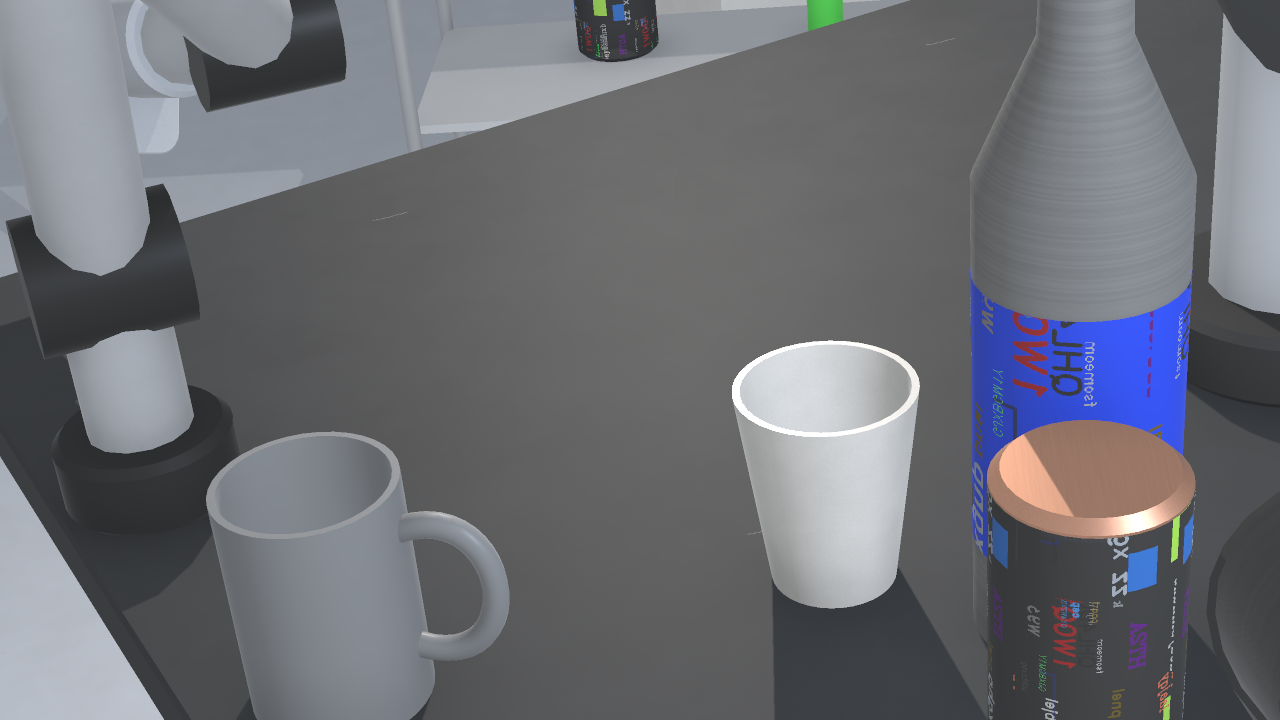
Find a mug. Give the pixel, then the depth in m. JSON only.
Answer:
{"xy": [337, 582], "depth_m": 0.732}

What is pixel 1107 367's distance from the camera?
2.294 ft

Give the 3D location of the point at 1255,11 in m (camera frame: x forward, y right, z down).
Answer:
(0.826, 0.247, -0.140)

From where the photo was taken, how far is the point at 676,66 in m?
1.85

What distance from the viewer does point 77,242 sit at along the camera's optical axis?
83.4 centimetres

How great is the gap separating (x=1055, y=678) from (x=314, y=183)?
665 millimetres

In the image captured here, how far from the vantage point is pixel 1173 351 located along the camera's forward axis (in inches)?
27.93

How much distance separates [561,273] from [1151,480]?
482 millimetres

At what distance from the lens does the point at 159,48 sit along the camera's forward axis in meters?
1.01

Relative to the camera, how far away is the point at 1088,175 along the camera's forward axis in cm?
67.1

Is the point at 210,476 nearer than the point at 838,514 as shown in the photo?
No

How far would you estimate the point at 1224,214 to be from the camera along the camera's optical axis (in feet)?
3.00

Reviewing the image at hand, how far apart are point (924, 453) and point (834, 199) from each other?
26.3 cm

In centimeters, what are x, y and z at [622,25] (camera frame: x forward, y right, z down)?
(185.0, -1.6, -30.0)

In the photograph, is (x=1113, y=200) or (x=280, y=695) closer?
(x=1113, y=200)

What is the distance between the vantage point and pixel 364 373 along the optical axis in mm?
1010

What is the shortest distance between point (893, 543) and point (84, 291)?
0.34 metres

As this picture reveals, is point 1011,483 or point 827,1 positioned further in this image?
point 827,1
